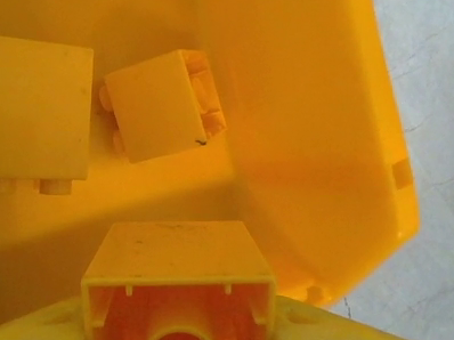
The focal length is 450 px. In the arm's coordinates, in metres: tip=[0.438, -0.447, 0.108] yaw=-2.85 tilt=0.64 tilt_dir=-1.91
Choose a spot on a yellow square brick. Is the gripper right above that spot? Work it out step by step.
Yellow square brick: pixel (31, 97)
Spot straight below the gripper: (179, 320)
Offset right in the picture ≈ -0.026 m
Offset up in the picture ≈ 0.052 m
Picture right, in the arm's axes = (cos(yaw), sin(yaw)) = (cos(-2.85), sin(-2.85)) = (-0.958, -0.287)
Picture up, in the arm's axes = (-sin(yaw), cos(yaw)) = (0.287, -0.958)
Move = offset right × picture right + offset up × picture up = -0.026 × (-0.958, -0.287) + 0.052 × (0.287, -0.958) = (0.040, -0.042) m
Target = tip + move = (0.438, -0.447) + (0.040, -0.042) = (0.478, -0.489) m
Length of the move = √(0.040² + (-0.042)²) = 0.058 m
Lined up (within 0.02 m)? 0.058 ≥ 0.02, so no
